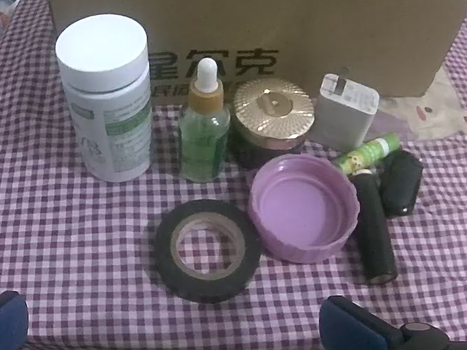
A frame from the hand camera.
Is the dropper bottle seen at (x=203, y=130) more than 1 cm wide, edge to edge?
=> yes
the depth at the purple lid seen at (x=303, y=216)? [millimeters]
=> about 291 mm
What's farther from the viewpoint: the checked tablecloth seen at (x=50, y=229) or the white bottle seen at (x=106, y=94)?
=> the checked tablecloth
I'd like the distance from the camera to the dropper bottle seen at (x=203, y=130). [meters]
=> about 0.27 m
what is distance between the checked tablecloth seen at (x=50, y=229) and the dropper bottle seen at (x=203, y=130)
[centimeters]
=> about 12 cm
